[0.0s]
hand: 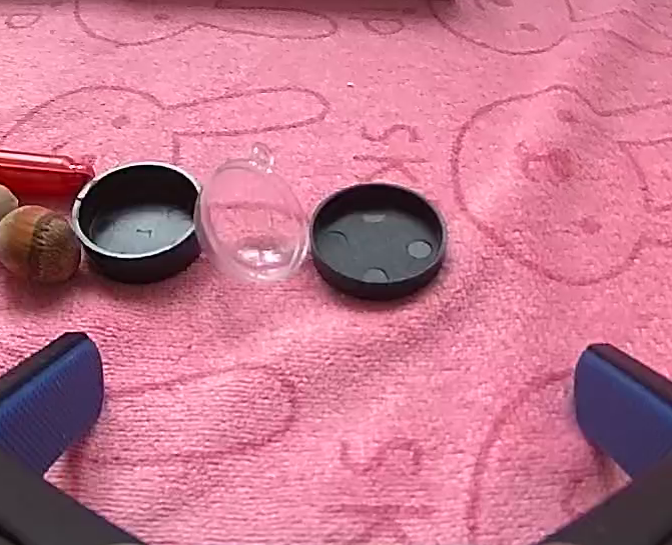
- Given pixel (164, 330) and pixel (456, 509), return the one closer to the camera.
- Pixel (456, 509).
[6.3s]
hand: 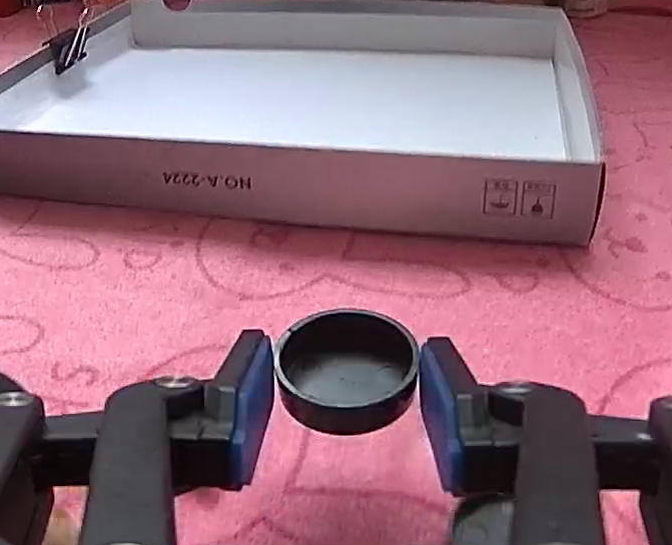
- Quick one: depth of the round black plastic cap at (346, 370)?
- Approx. 156 mm.
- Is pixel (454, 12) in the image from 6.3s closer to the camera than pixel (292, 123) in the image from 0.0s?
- No.
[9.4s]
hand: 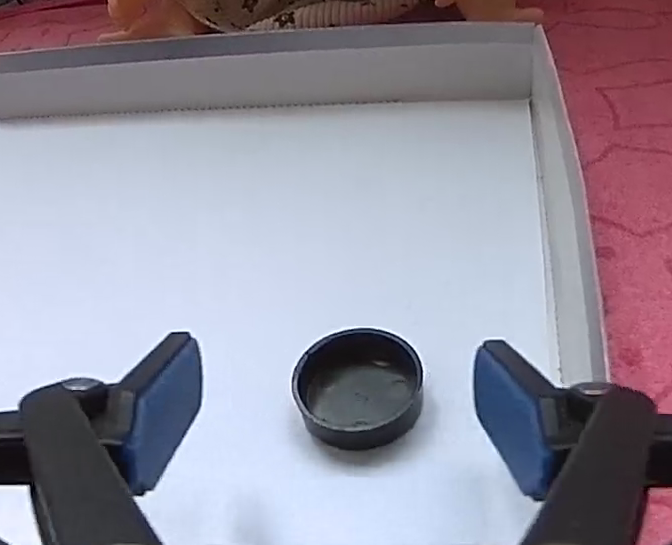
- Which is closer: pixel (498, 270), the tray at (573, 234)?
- The tray at (573, 234).
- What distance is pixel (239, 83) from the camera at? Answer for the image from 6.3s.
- Approx. 434 mm.
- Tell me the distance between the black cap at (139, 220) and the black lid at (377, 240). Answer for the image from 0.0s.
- Approx. 61 mm.
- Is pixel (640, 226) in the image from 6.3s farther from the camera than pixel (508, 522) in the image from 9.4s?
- Yes.
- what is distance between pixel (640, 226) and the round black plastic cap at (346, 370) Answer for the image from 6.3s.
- Approx. 182 mm.
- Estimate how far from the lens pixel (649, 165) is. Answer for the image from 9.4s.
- Approx. 255 mm.
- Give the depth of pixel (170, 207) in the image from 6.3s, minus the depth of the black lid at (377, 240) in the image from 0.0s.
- 116 mm.
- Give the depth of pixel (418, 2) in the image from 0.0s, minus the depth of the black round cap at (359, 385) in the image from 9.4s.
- 80 mm.
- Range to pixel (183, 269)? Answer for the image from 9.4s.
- Approx. 247 mm.
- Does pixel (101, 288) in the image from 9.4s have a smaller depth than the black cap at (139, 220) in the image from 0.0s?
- No.
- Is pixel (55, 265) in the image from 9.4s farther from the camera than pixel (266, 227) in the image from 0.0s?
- Yes.
